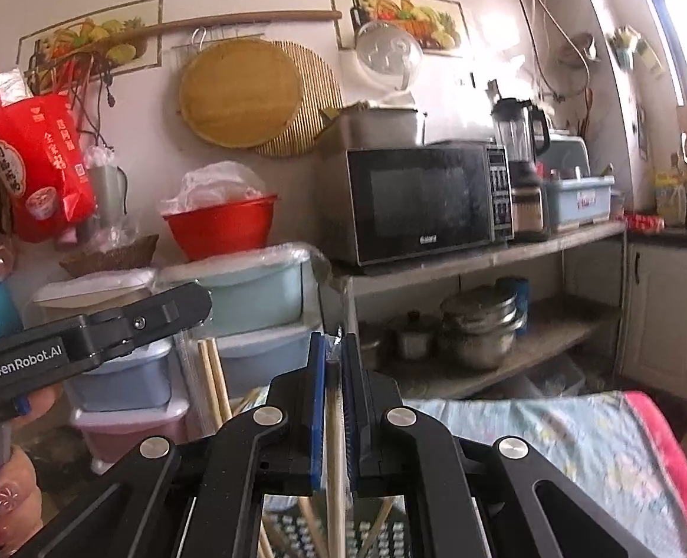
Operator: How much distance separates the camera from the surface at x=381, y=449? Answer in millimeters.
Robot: 75
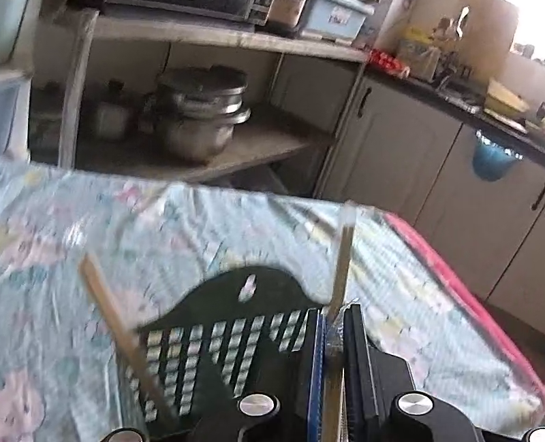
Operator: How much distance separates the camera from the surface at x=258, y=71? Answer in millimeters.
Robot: 1631
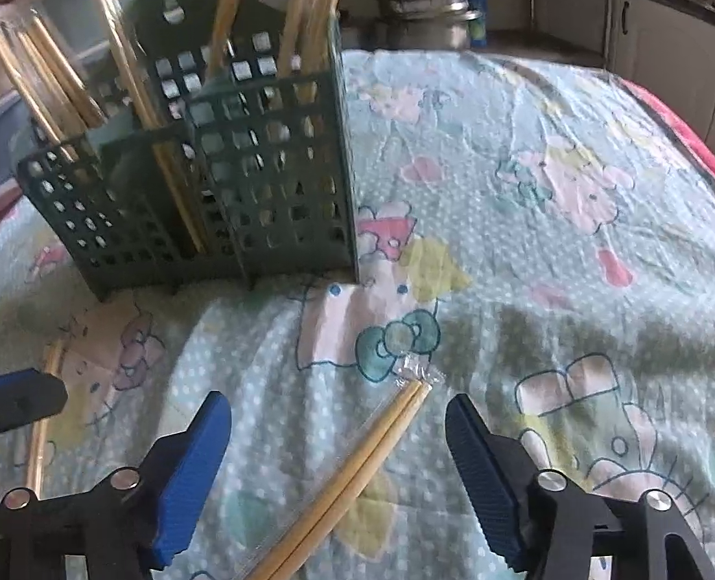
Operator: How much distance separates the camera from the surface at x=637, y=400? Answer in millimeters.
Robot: 139
